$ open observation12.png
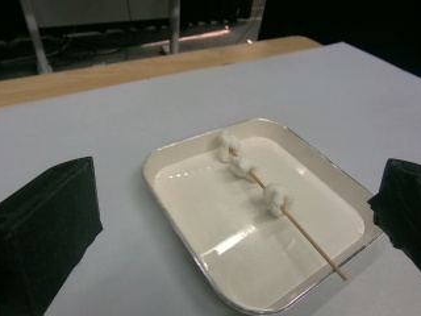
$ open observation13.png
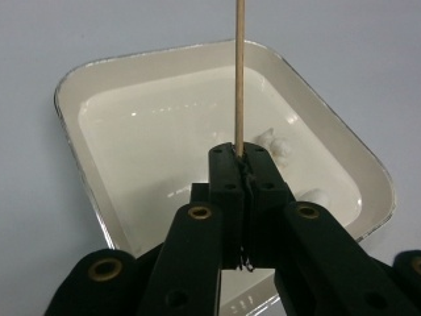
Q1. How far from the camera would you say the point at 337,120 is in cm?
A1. 17.8 cm

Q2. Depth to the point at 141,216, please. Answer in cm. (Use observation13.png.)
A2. 13.5 cm

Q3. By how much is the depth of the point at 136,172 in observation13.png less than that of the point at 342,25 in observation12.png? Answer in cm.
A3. 83.0 cm

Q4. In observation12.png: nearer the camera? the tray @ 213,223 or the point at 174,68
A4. the tray @ 213,223

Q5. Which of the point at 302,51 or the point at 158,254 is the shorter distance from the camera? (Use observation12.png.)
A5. the point at 158,254

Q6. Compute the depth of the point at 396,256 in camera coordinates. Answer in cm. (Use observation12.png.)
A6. 20.9 cm

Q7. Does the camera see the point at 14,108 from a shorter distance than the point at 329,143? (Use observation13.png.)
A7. yes

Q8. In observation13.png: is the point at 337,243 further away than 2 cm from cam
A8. yes

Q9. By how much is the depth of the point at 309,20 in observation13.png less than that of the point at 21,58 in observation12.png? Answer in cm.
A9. 130.5 cm

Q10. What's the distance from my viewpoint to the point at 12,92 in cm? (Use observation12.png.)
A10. 34.3 cm

